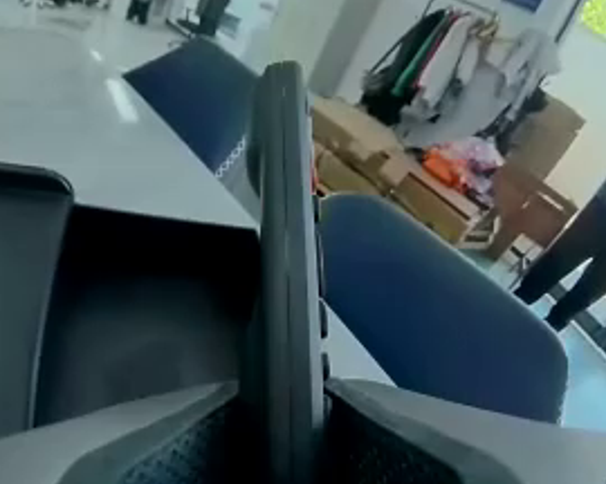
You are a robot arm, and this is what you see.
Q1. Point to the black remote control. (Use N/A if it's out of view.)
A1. <277, 290>

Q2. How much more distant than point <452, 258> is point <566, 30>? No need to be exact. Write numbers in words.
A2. one hundred ninety centimetres

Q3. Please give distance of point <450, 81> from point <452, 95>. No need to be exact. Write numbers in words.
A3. sixteen centimetres

